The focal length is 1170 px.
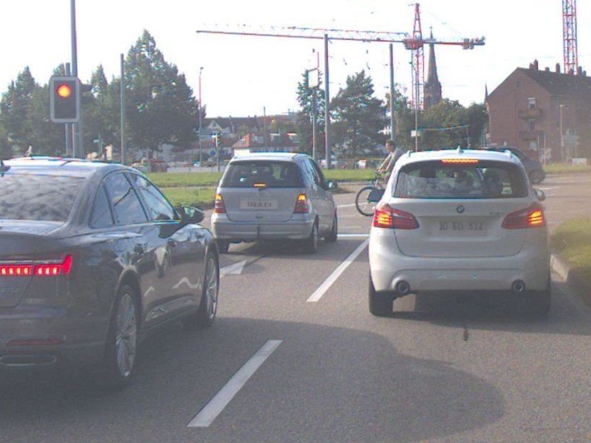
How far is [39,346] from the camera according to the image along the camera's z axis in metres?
7.05

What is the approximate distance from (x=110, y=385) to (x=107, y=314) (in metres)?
0.60

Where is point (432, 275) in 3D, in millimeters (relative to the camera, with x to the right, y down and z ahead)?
(1260, 481, 10798)

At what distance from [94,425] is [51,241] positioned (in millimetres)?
1043

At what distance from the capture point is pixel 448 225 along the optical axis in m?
10.9

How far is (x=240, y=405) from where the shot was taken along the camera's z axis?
7529 millimetres

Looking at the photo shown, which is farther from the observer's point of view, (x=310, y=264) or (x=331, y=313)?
(x=310, y=264)

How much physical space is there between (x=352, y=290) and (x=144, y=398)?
6273 mm

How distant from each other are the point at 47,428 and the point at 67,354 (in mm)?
400

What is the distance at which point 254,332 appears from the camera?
10497 millimetres

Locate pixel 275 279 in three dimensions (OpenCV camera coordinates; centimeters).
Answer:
(-25, 71, 1515)

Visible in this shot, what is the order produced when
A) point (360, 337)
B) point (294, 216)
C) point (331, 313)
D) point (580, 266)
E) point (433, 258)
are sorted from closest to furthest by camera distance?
point (360, 337) < point (433, 258) < point (331, 313) < point (580, 266) < point (294, 216)

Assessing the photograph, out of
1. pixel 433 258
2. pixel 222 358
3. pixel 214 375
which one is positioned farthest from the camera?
pixel 433 258

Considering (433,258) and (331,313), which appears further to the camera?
(331,313)

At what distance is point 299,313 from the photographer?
1184 centimetres

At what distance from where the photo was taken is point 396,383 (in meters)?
8.06

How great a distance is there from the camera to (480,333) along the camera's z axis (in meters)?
10.3

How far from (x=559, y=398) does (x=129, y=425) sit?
2.66 m

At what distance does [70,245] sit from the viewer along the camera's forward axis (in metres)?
7.13

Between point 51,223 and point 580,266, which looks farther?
point 580,266

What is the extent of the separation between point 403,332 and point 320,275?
527 cm

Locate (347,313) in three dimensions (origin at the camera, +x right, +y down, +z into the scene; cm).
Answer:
(51, 87, 1175)

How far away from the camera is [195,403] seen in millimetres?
7566
